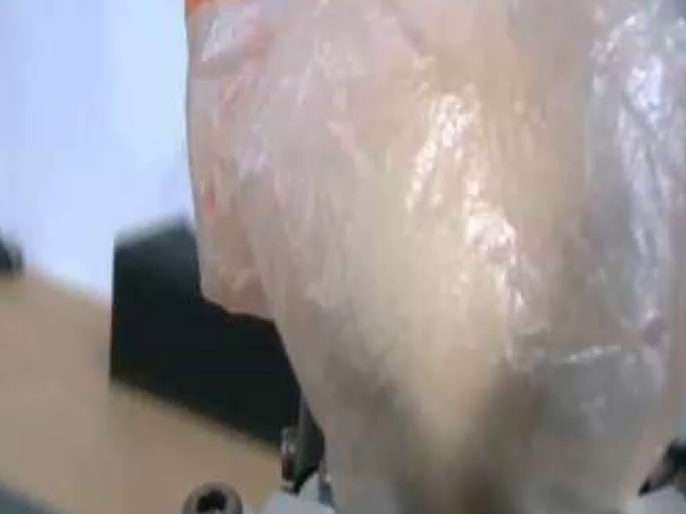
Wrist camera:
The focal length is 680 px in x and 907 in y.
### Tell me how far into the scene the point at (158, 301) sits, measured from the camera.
~53.9 cm.

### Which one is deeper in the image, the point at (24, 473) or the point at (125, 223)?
The point at (125, 223).

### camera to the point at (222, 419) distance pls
~53.8 cm.

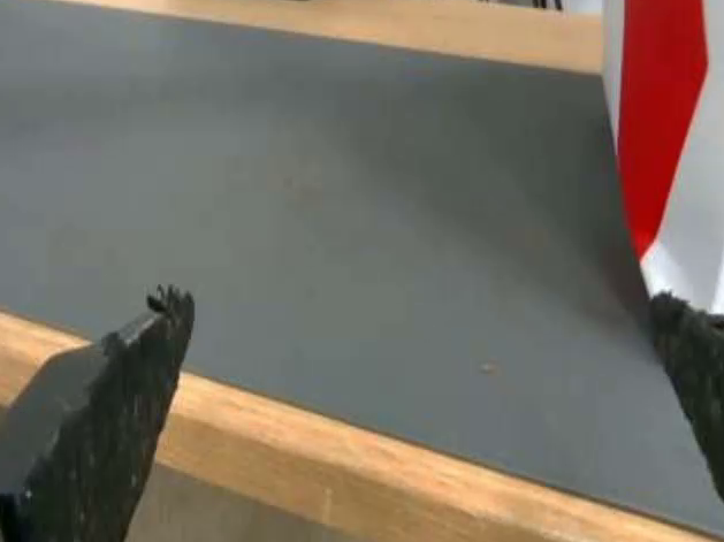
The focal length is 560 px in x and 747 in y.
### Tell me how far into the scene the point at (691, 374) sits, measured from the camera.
~11.4 cm.

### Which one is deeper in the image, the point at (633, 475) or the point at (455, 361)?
The point at (455, 361).

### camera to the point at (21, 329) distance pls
~24.6 cm.

